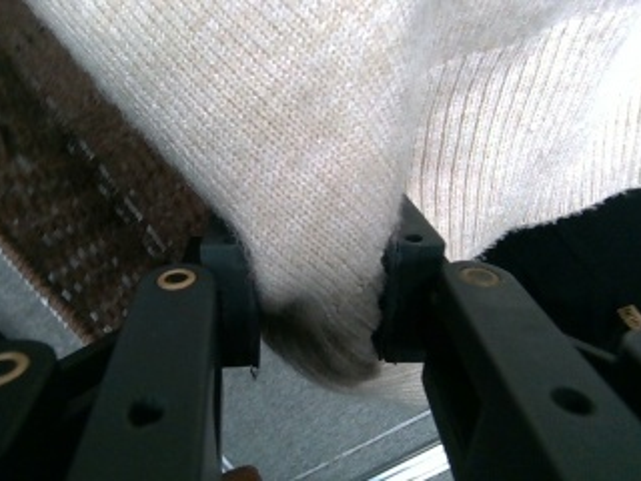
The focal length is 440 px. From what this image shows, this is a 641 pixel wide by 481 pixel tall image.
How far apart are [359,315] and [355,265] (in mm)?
12

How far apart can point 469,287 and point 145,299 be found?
58 mm

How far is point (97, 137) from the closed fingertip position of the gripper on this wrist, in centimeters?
21.0

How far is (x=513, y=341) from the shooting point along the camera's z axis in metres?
0.068

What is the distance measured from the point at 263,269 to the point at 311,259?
1.0 centimetres

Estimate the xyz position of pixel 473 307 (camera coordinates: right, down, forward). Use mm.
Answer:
(26, 11, 76)

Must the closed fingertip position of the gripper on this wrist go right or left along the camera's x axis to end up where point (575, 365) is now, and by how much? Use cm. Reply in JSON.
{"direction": "right", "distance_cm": 4.0}

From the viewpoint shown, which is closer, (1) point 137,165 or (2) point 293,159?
(2) point 293,159

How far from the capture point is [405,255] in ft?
0.282

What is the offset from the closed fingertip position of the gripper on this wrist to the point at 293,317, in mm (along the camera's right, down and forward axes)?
(-1, 22, -10)

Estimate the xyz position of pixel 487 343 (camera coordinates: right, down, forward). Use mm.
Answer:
(25, 15, 67)

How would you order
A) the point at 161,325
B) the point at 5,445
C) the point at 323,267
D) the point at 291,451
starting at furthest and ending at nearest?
1. the point at 291,451
2. the point at 323,267
3. the point at 161,325
4. the point at 5,445

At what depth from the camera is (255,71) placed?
78 mm

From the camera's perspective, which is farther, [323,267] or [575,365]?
[323,267]

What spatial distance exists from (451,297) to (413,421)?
4.007 ft

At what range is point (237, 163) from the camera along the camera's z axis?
0.276 feet

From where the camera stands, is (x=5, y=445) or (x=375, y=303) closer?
(x=5, y=445)

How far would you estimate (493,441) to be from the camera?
0.063 m

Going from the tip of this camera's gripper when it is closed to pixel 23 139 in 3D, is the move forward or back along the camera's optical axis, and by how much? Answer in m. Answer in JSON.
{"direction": "forward", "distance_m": 0.110}

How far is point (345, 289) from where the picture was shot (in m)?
0.093

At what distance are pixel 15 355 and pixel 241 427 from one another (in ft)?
3.994

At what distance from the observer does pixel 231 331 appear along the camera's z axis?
0.297ft

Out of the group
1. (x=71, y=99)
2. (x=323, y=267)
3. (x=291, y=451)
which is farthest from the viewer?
(x=291, y=451)

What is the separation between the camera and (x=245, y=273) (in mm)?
88

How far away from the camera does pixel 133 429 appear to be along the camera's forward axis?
0.165 ft

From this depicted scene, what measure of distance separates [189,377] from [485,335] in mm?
45

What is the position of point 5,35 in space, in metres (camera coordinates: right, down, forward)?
(-0.187, -0.122, 0.241)
